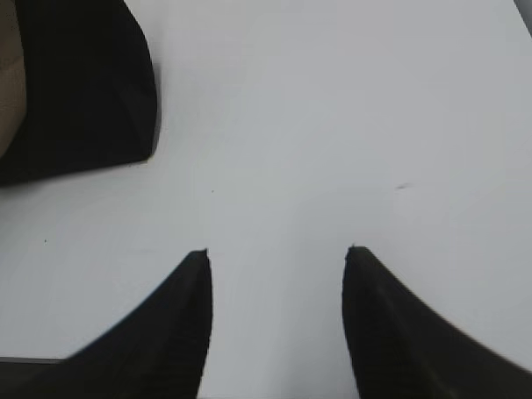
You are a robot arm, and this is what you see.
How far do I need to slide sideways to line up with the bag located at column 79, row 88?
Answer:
Left 16.4 cm
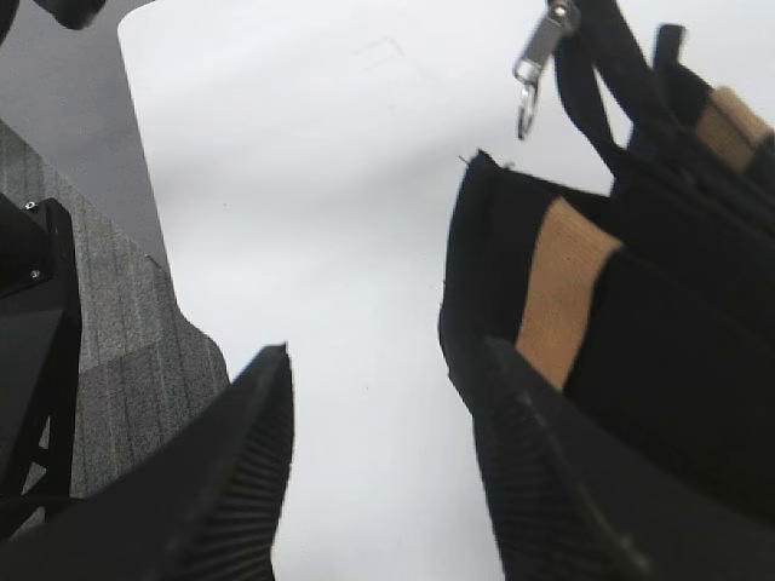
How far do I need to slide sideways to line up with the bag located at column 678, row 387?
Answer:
Right 10.2 cm
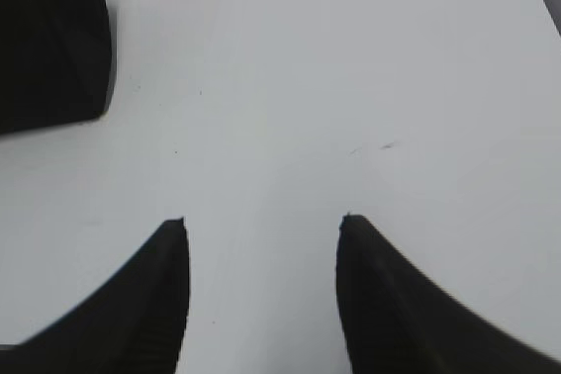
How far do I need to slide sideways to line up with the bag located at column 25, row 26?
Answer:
Left 17.1 cm
